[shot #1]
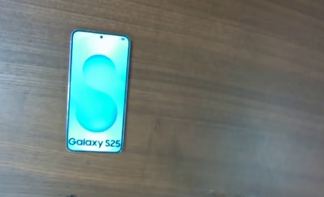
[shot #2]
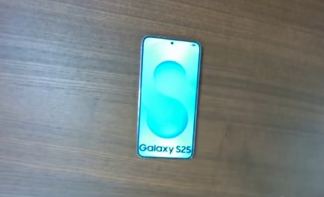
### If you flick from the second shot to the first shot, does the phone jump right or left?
left

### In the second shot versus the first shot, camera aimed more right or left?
left

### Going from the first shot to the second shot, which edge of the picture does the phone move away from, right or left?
left

